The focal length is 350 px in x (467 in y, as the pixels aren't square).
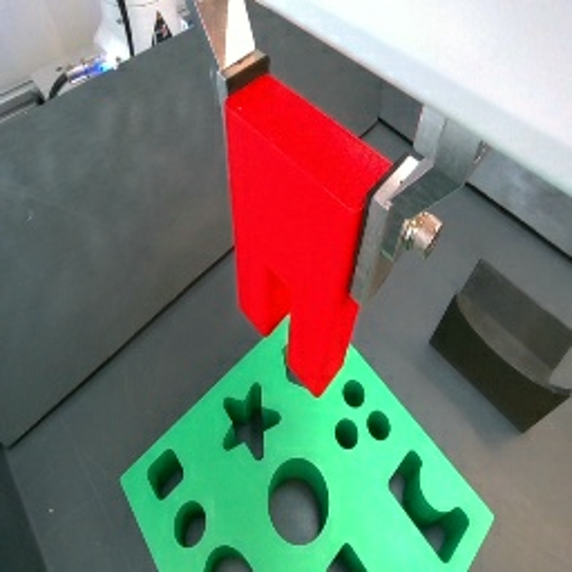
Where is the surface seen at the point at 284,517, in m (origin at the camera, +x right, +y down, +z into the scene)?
(0.005, 0.164, 0.332)

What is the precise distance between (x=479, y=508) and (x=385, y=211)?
11.08 inches

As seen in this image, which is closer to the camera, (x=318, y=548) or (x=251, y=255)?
(x=251, y=255)

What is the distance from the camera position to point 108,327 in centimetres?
40.0

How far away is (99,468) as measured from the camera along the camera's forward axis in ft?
1.15

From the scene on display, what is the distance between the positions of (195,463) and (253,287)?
7.00 inches

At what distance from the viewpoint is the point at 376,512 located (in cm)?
29.1

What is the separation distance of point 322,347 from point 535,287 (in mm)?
443

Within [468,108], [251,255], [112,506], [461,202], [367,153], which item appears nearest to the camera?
[468,108]

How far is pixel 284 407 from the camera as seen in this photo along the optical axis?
0.33 metres

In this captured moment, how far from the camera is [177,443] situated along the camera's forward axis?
12.37 inches

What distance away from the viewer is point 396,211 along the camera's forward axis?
0.11 meters

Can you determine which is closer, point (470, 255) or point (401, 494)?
point (401, 494)

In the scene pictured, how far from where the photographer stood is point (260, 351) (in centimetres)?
35.7

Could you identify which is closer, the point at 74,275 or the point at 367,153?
the point at 367,153

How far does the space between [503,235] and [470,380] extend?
0.672 feet

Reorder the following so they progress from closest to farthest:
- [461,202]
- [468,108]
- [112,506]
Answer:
[468,108] < [112,506] < [461,202]

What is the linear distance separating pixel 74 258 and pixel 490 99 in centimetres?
40.6

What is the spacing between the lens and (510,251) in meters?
0.49

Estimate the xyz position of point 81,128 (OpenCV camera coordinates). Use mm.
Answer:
(-205, -125, 360)

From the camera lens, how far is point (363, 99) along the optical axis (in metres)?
0.63

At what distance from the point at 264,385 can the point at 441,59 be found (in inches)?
11.64

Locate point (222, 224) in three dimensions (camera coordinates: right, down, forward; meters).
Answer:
(-0.076, -0.064, 0.468)
